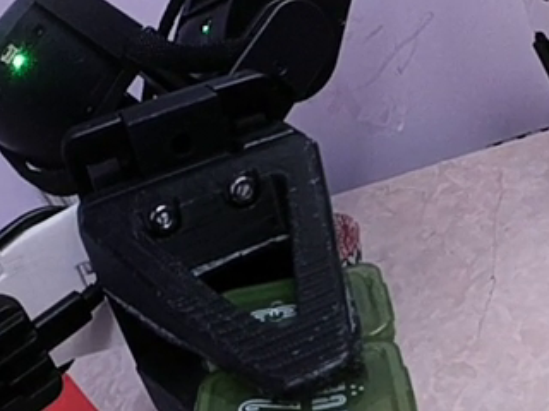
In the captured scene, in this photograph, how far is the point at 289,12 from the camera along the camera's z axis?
24.9 cm

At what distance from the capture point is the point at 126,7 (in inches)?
29.87

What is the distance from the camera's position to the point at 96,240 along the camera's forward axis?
14.5cm

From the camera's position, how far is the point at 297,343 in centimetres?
10.8

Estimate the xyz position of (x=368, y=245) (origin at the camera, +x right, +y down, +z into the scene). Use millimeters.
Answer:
(90, 39, 581)

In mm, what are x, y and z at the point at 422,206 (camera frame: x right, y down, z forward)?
(148, 0, 595)

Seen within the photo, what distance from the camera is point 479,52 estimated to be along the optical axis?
67.5cm

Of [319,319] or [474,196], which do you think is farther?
[474,196]

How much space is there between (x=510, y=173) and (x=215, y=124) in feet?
1.560

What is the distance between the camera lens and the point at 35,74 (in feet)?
0.699

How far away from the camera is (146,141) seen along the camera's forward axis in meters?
0.161

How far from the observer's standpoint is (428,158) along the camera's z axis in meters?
0.757

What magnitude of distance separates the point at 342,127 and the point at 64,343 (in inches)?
24.63

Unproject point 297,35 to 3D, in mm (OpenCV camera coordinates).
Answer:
(10, -73, 254)

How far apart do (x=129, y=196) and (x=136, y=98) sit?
0.292 ft

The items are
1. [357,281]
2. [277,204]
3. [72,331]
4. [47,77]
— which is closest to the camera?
[357,281]

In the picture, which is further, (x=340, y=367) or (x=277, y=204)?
(x=277, y=204)

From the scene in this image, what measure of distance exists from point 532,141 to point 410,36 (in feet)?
0.630

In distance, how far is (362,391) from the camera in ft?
0.328

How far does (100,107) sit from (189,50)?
0.042m

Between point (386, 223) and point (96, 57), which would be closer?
point (96, 57)

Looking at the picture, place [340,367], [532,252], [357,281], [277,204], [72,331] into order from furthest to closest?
[532,252] > [72,331] > [277,204] > [357,281] > [340,367]
